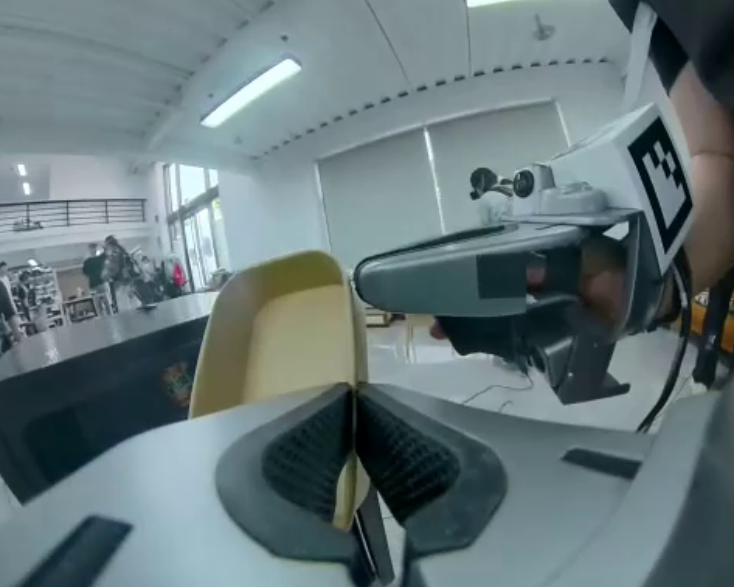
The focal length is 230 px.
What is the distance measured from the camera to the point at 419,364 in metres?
2.027

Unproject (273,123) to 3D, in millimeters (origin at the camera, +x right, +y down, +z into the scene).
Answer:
(-1323, -2431, 2693)

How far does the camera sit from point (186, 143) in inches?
95.28

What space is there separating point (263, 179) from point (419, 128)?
2.781 meters

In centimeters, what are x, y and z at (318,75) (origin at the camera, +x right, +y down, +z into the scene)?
(-50.3, -240.0, 191.5)

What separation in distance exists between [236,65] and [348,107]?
166.8 centimetres

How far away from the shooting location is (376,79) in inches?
84.98

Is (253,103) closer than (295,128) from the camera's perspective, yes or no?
Yes

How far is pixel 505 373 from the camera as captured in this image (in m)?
1.661

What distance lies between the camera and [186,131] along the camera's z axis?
2.185 metres

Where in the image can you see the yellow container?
(278, 350)

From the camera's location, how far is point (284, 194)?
3.626m

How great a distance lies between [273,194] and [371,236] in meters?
1.905

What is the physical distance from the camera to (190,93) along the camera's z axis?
58.49 inches

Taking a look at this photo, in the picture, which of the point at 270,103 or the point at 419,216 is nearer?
the point at 270,103

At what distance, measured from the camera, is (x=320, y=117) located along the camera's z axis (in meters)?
2.791

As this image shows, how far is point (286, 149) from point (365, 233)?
198.5 cm
